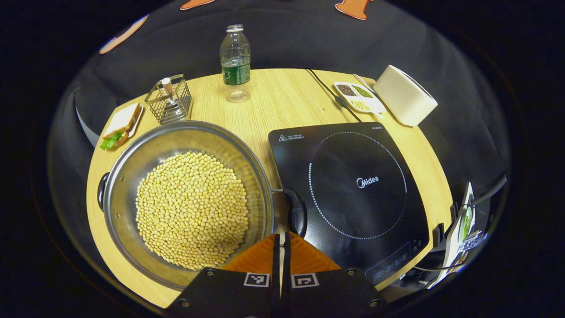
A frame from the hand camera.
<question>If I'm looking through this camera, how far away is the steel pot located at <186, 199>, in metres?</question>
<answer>Roughly 0.185m</answer>
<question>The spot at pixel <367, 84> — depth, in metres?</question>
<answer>Roughly 0.496m</answer>
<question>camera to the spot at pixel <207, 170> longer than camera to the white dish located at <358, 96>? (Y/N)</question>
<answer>N</answer>
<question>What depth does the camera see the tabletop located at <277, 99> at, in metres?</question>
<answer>Roughly 0.347m</answer>
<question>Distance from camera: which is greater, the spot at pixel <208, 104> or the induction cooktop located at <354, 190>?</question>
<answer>The spot at pixel <208, 104></answer>
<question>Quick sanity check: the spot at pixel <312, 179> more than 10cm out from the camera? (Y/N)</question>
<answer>Y</answer>
